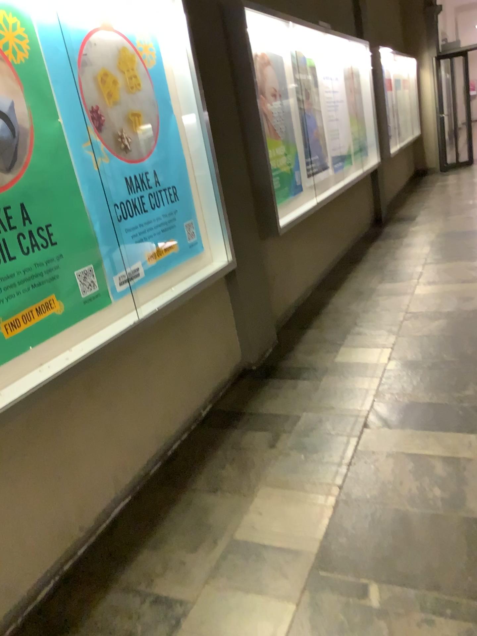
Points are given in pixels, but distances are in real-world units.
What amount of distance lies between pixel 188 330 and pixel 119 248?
0.71m

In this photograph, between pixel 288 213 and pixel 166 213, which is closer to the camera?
pixel 166 213

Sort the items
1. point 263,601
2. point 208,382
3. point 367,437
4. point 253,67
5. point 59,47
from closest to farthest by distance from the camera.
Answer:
point 263,601, point 59,47, point 367,437, point 208,382, point 253,67

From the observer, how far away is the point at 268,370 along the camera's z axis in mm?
3373

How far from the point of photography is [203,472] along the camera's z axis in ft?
8.06

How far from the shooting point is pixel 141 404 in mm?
2480

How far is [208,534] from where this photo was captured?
2.05 m

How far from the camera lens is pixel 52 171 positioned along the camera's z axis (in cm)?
196

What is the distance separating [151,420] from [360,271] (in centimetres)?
305

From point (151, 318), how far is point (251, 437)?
80 cm

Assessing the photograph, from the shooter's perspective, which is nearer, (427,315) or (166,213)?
(166,213)

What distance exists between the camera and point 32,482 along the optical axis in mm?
1879

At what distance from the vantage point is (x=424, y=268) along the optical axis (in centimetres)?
477

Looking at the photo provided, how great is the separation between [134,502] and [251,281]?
1560 millimetres

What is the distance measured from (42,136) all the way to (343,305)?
285cm

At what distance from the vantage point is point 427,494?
2043 millimetres

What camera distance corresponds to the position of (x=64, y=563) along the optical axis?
198 centimetres

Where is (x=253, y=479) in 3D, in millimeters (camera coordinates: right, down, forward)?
(71, 745, 2328)

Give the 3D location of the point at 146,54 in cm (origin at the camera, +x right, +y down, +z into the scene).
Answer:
(-43, -122, 250)

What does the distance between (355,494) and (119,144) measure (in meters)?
1.80

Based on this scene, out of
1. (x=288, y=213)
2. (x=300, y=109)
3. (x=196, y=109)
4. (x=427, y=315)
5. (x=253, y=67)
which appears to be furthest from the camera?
(x=300, y=109)

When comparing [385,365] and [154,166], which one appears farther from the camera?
[385,365]

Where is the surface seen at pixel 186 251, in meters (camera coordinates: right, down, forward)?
(-0.27, -0.32, 2.81)
